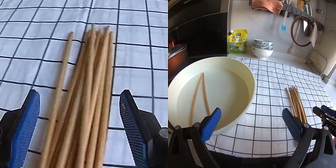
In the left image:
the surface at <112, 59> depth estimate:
23.8 centimeters.
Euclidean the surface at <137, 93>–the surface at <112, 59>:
5.5 centimeters.
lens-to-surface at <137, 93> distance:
21.2 centimeters.
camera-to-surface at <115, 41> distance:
25.6 centimeters.
